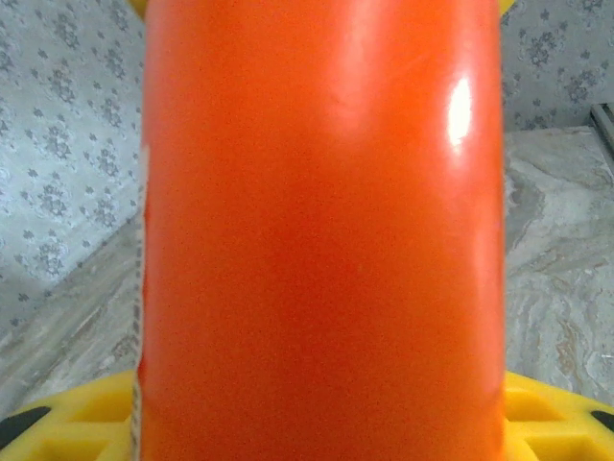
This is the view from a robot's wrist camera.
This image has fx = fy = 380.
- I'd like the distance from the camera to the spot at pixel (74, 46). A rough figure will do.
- I'd say 23 inches.
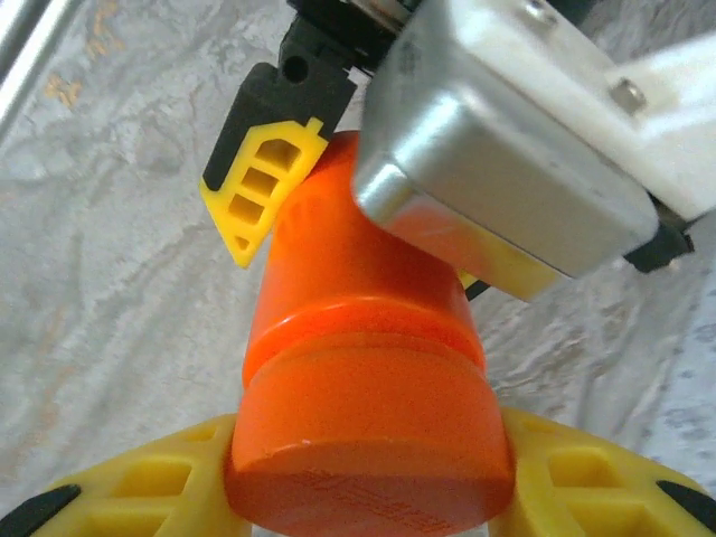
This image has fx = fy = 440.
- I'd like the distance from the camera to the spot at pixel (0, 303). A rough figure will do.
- I'd say 10 inches.
